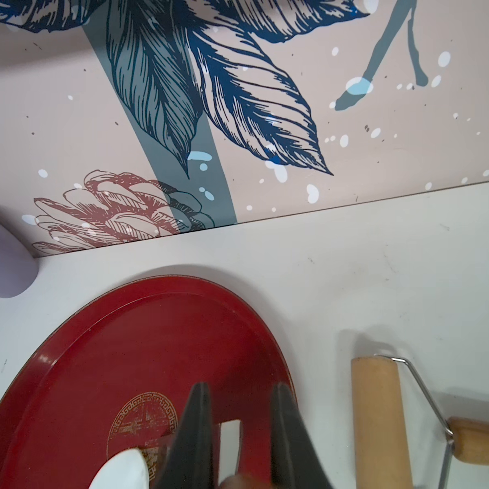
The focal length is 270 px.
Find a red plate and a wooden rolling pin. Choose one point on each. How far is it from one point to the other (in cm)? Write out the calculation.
Red plate: at (96, 396), depth ~ 29.1 cm
Wooden rolling pin: at (379, 416), depth ~ 21.5 cm
Gap across the image ~ 26.7 cm
Depth gap = 29.1 - 21.5 = 7.6 cm
Straight-line distance = sqrt(gap across the image**2 + depth gap**2) = sqrt(26.7**2 + 7.6**2) = 27.8 cm
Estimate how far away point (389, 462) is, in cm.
20.0
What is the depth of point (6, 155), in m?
0.31
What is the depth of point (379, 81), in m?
0.30
